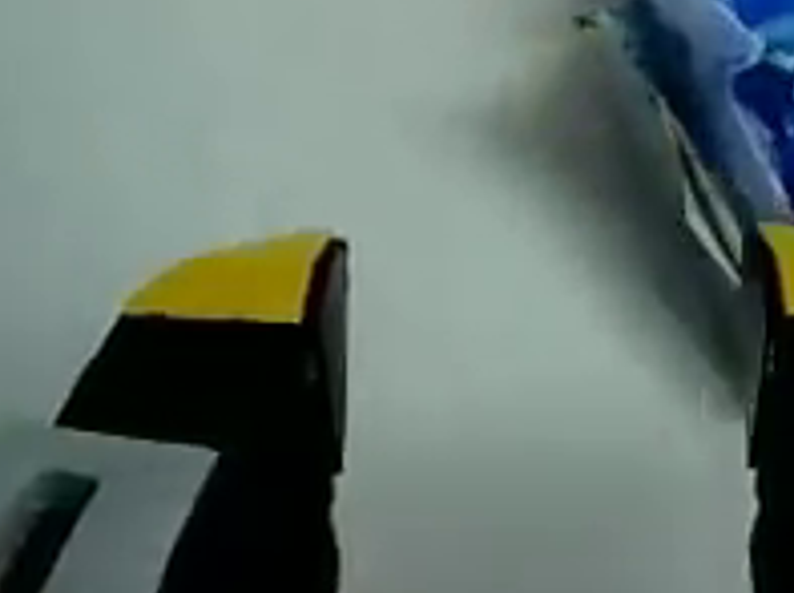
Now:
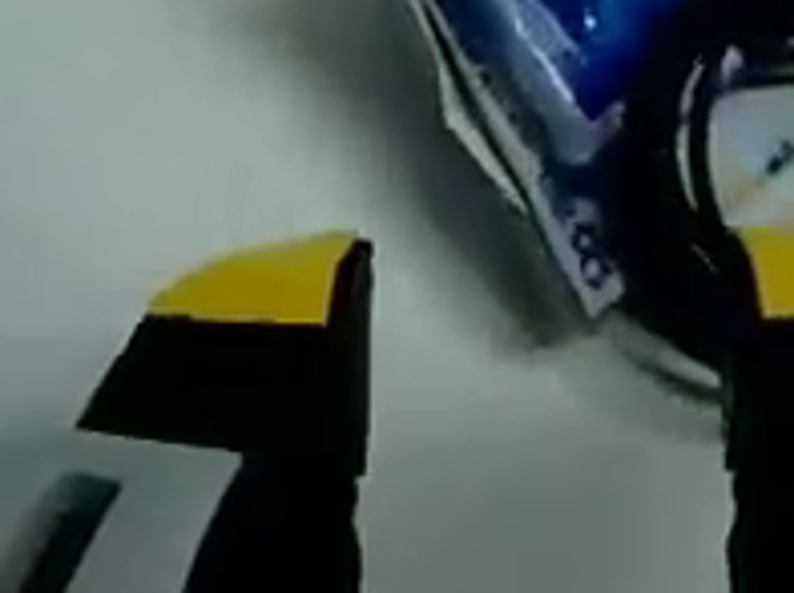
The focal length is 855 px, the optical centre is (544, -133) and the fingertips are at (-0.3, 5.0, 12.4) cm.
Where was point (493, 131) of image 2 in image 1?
[722, 228]
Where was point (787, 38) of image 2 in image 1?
out of view
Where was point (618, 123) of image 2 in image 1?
out of view
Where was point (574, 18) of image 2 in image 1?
[777, 126]
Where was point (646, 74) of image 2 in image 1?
out of view
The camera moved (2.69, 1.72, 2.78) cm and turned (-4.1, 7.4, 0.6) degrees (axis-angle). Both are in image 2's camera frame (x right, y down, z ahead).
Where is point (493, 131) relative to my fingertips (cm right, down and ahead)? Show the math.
Same point in image 1: (722, 228)
Lens distortion: too large to triangulate
Depth ~ 16.0 cm
Right of the camera ~ -1.0 cm
Down from the camera ~ 5.1 cm
Offset = (right, down, depth) - fingertips = (-1.0, 5.1, 16.0) - (-0.3, 5.0, 12.4) = (-0.7, 0.1, 3.6) cm
Between the fingers? no
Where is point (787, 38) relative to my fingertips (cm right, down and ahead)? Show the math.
Same point in image 1: out of view, so can't triangulate
Depth ~ 22.0 cm
Right of the camera ~ 6.5 cm
Down from the camera ~ 4.6 cm
Offset = (right, down, depth) - fingertips = (6.5, 4.6, 22.0) - (-0.3, 5.0, 12.4) = (6.8, -0.4, 9.6) cm
Between the fingers? no
